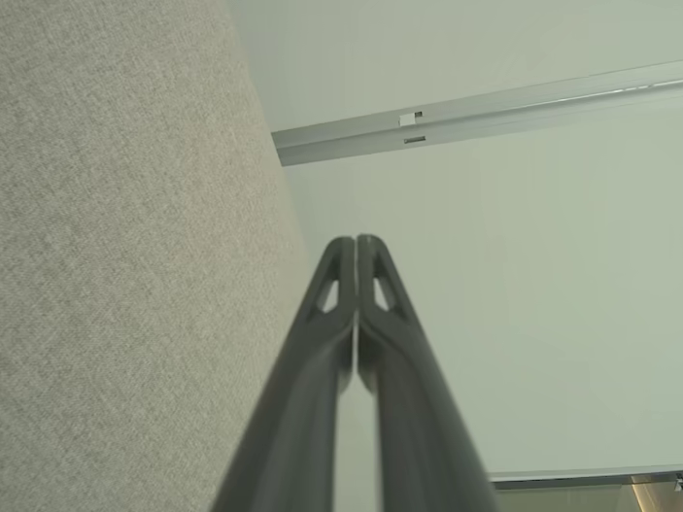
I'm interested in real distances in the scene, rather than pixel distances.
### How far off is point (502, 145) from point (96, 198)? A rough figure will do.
26 inches

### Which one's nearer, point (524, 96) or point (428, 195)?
Point (524, 96)

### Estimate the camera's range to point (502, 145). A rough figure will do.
29 inches

